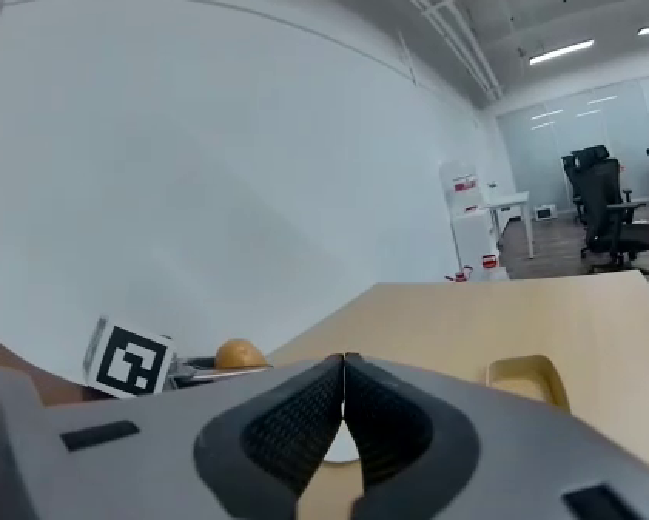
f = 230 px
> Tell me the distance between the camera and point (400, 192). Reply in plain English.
The camera sees point (400, 192) at a depth of 49.3 inches.
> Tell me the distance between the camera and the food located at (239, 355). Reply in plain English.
The camera sees the food located at (239, 355) at a depth of 10.1 inches.
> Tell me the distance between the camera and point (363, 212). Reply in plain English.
The camera sees point (363, 212) at a depth of 41.0 inches.
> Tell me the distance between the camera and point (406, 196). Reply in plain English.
The camera sees point (406, 196) at a depth of 51.1 inches.
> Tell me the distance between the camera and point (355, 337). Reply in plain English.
The camera sees point (355, 337) at a depth of 26.3 inches.
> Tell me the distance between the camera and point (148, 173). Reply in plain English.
The camera sees point (148, 173) at a depth of 20.4 inches.
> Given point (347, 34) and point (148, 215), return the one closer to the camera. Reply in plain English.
Looking at point (347, 34) and point (148, 215), the camera sits closer to point (148, 215).
